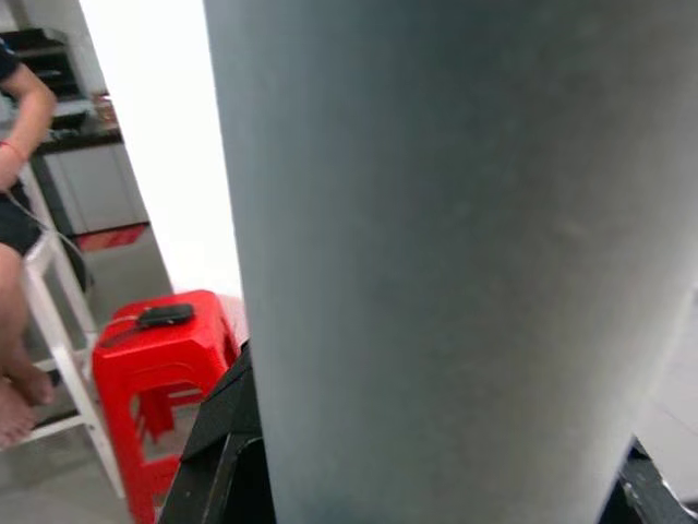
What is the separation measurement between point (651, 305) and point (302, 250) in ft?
0.13

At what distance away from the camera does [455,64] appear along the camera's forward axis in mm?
38

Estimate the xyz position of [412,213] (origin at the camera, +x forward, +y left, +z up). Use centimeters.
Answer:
(4.3, -0.6, 0.4)

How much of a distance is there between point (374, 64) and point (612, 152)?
0.077 ft

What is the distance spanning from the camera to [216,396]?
0.247ft

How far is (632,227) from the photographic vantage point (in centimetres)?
4.4

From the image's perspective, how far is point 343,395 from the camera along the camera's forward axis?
53 mm

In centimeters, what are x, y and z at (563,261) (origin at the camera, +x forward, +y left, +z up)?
(4.4, -2.1, -0.1)

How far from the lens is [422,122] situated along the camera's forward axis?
4.0cm

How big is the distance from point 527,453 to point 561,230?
0.095ft

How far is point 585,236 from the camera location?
4.4 cm

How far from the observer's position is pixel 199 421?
69 millimetres

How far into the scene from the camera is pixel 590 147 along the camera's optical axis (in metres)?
0.04

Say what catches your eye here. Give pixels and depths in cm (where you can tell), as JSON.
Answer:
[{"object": "leg", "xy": [437, 251], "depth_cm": 4.4}, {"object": "red stool", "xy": [165, 360]}, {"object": "seated person", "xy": [16, 274]}]
